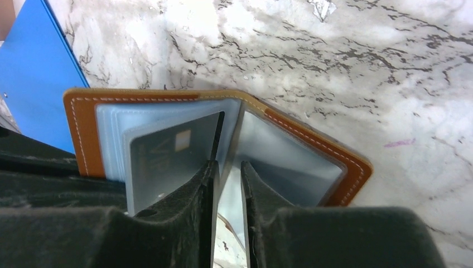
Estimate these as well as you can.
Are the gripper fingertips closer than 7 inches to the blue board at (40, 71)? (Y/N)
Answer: N.
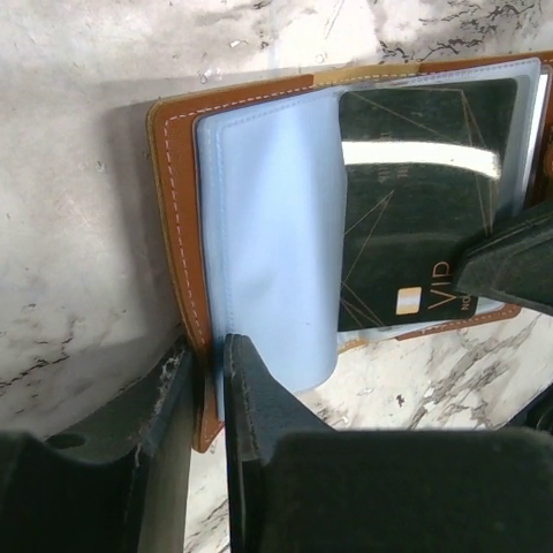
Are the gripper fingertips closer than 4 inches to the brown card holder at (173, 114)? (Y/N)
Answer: Y.
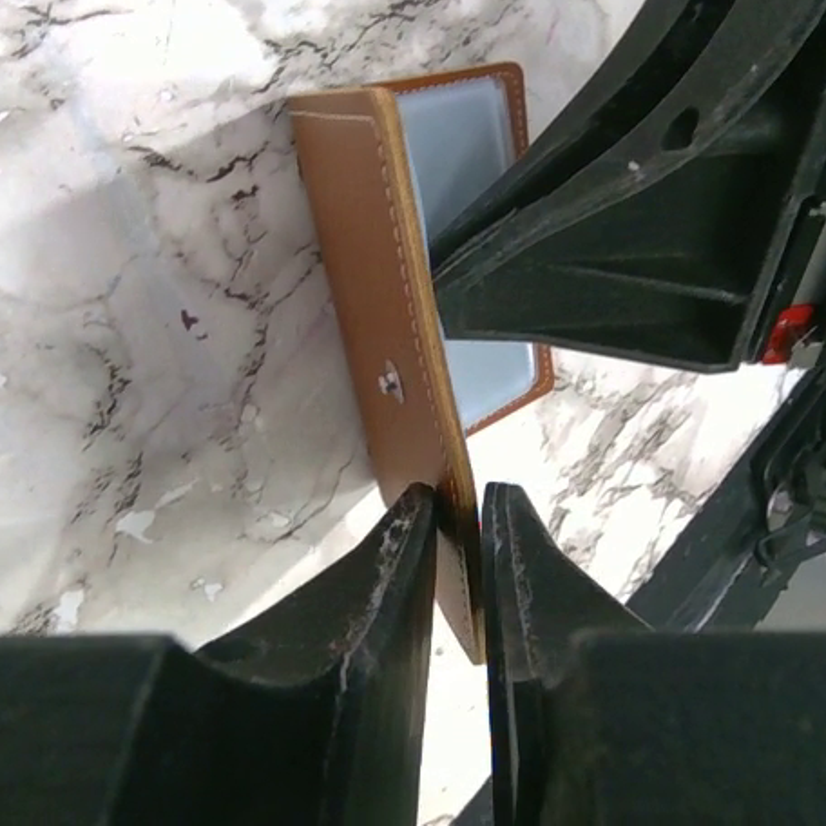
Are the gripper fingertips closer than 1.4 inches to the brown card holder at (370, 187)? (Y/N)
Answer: N.
